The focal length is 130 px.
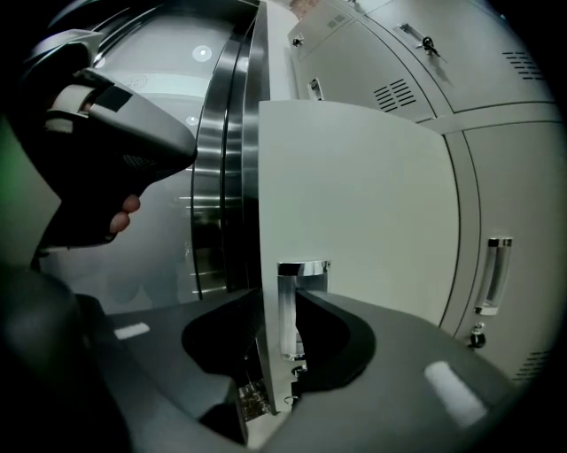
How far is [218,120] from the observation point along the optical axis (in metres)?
0.40

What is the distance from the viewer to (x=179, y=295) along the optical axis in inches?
13.22

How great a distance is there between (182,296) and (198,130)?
22.31 inches

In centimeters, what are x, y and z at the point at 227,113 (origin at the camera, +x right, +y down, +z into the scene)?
(-21.6, -43.4, 41.2)

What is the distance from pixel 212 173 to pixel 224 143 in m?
0.12

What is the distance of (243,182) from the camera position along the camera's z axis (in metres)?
0.25

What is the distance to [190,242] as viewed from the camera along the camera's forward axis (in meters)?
0.37

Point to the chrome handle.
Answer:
(285, 310)

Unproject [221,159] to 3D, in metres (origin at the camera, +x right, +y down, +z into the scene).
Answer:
(-0.212, -0.223, 0.411)

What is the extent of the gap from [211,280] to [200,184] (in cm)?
31.5

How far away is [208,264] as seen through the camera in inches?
15.31

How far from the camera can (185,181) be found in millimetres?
360

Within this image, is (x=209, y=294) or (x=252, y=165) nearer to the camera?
(x=252, y=165)

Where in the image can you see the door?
(354, 195)

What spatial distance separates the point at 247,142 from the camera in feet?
0.82

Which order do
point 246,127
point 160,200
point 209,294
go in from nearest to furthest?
point 246,127, point 160,200, point 209,294

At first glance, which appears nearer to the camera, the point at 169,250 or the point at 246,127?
the point at 246,127

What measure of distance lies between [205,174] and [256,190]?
0.833 feet

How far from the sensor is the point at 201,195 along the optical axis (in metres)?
0.38
